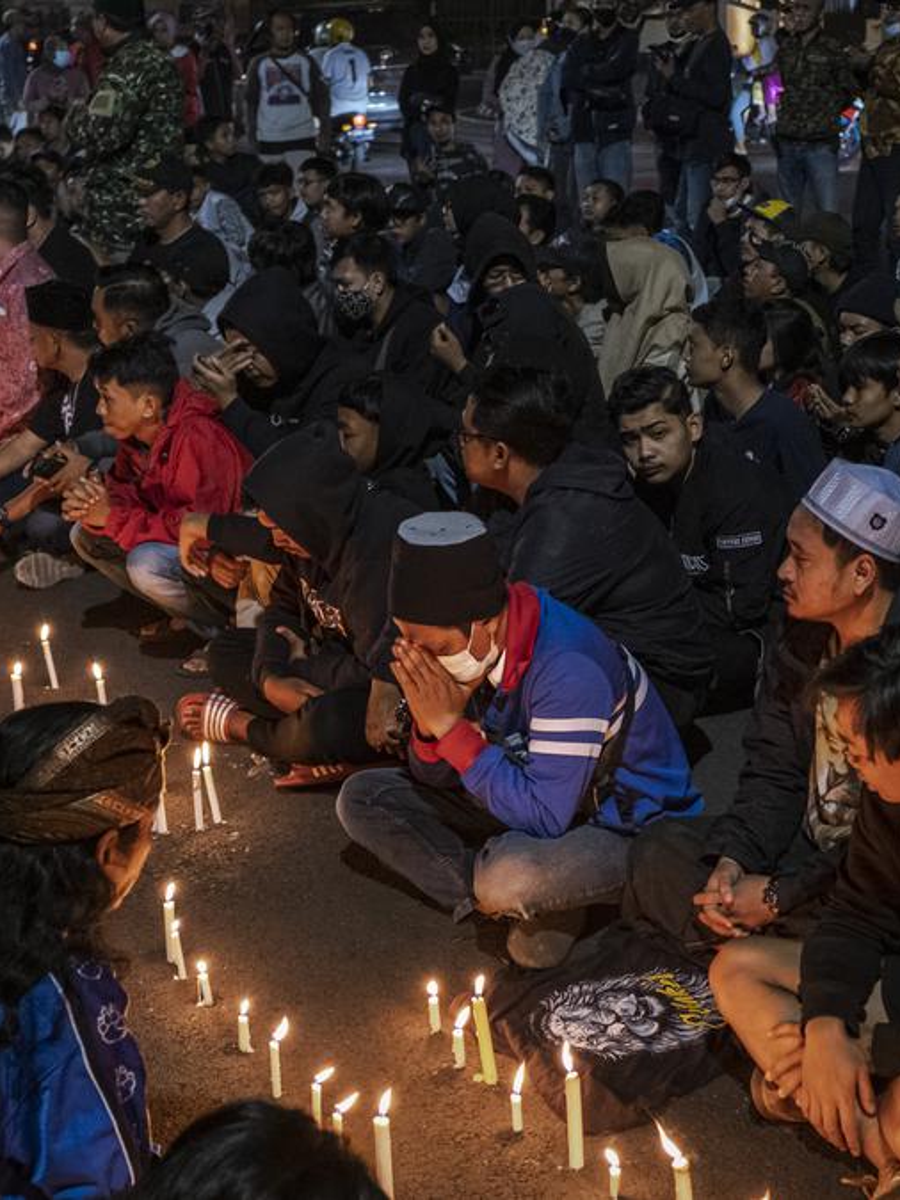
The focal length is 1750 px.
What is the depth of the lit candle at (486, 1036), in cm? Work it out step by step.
Edges: (475, 976), (489, 1085)
Physical span ≈ 29.0 cm
Span in the image = √((489 - 475)² + (1085 - 976)²) = 110 px
Depth = focal length · physical span / span in the image = 1750 · 29.0 / 110 = 461.4 cm
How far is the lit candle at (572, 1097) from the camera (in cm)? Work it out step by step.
Edges: (569, 1042), (577, 1170)
Physical span ≈ 30.9 cm
Span in the image = √((577 - 569)² + (1170 - 1042)²) = 128 px
Depth = focal length · physical span / span in the image = 1750 · 30.9 / 128 = 422.5 cm
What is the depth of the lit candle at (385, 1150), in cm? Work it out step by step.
Edges: (386, 1088), (388, 1199)
Physical span ≈ 25.5 cm
Span in the image = √((388 - 386)² + (1199 - 1088)²) = 111 px
Depth = focal length · physical span / span in the image = 1750 · 25.5 / 111 = 402.0 cm
